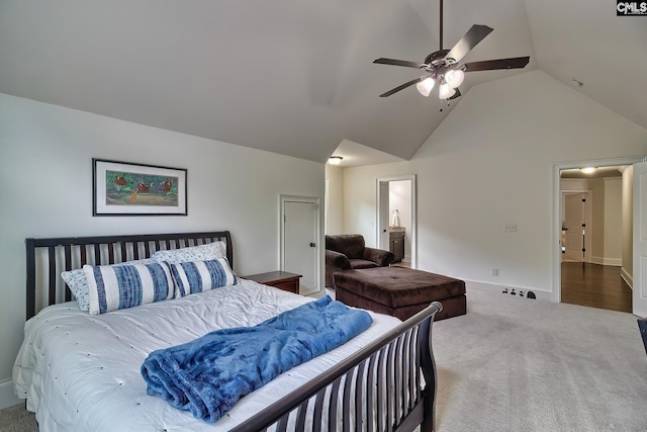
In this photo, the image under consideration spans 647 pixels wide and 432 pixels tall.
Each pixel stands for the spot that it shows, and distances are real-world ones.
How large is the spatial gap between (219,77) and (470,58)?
3377mm

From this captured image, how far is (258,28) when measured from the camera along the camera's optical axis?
2449 millimetres

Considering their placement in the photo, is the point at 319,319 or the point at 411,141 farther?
the point at 411,141

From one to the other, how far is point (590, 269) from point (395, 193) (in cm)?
495

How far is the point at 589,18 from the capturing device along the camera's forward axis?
2.57m

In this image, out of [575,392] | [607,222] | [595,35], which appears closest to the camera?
[575,392]

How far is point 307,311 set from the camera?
1933mm

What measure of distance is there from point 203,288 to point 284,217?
72.6 inches

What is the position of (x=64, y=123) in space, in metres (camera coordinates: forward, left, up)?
(2.43, 2.18, 0.77)

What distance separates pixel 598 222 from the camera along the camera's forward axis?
7.46 meters

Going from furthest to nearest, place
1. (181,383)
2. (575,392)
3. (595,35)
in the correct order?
1. (595,35)
2. (575,392)
3. (181,383)

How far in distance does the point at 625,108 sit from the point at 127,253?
5.98 m

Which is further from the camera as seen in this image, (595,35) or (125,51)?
(595,35)

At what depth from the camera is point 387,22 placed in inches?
117

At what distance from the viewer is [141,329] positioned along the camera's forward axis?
1.78 meters

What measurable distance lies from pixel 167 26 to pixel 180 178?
145cm

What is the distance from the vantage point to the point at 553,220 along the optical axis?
4457 mm

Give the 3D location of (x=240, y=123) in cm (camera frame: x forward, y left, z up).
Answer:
(339, 98, 108)

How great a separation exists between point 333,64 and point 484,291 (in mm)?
4354

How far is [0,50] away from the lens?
1938 mm

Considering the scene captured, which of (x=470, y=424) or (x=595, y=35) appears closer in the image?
(x=470, y=424)

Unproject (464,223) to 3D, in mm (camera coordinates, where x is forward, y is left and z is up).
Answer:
(5348, -2618, -131)

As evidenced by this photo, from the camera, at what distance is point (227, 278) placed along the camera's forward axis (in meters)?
2.80
